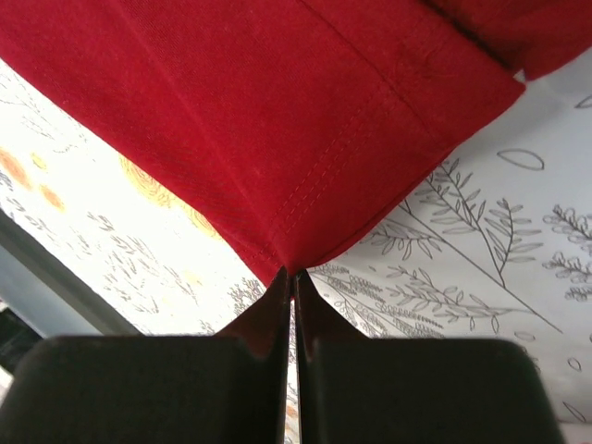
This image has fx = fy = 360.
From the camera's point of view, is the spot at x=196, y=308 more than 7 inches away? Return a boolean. True
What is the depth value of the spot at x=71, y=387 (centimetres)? 3.2 centimetres
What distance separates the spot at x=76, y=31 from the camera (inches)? 6.0 inches
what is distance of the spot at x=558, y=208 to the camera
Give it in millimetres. 99 millimetres
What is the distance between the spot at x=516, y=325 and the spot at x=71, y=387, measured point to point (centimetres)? 14.0 centimetres
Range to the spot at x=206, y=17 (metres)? 0.117 metres
